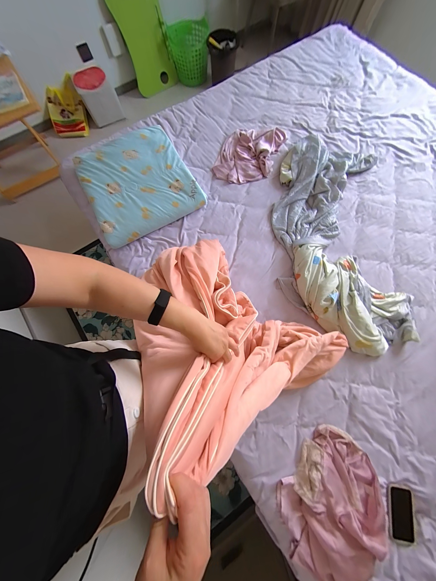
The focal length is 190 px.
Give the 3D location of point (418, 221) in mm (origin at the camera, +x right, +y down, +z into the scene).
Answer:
(950, -328, 912)

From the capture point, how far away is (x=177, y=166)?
2.820 ft

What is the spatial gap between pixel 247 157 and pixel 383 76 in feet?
3.602

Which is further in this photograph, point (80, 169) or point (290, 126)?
point (290, 126)

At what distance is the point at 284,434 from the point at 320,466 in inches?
5.10

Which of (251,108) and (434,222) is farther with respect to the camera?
(251,108)

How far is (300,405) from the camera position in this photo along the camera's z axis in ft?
2.338

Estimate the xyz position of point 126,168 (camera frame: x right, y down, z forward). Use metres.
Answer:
(-0.392, -0.526, 0.831)

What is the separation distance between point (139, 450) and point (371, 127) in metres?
1.718

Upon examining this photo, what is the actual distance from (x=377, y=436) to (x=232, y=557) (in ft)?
2.961

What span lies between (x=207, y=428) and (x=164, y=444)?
0.113 m

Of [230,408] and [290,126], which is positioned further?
[290,126]

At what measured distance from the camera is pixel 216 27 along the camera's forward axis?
5.032 feet

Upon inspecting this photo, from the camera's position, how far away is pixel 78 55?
48.67 inches

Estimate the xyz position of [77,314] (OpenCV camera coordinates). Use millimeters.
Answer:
(-923, 156, 1269)

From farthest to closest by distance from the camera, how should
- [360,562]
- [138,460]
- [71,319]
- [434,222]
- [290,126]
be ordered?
[71,319] → [290,126] → [434,222] → [360,562] → [138,460]

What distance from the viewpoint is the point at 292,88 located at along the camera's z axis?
3.735ft

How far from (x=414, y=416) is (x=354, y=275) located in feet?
1.795

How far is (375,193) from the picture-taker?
94.7cm

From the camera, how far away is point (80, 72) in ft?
4.281

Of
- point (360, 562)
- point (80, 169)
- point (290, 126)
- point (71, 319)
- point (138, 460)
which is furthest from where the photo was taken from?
point (71, 319)

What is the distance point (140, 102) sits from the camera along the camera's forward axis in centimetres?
165.0

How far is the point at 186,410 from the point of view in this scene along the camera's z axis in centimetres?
31.8
